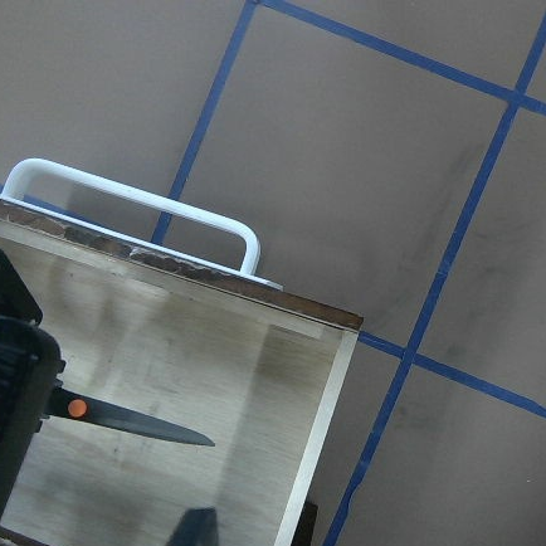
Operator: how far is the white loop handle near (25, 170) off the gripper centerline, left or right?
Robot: 218 millimeters left
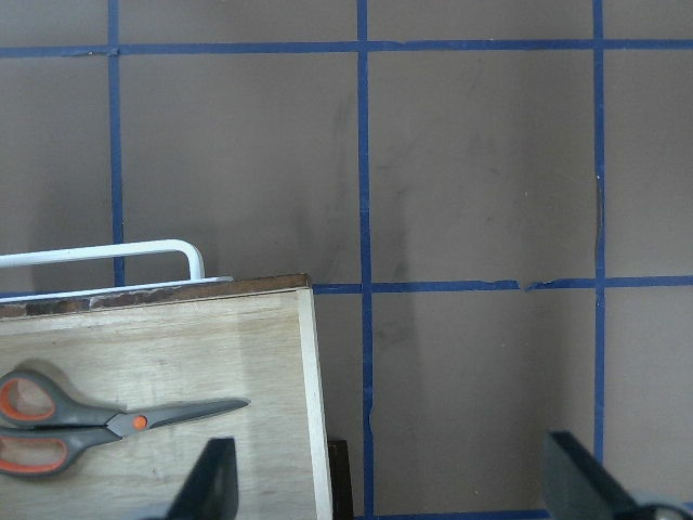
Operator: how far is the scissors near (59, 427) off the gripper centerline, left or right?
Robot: 230 millimeters left
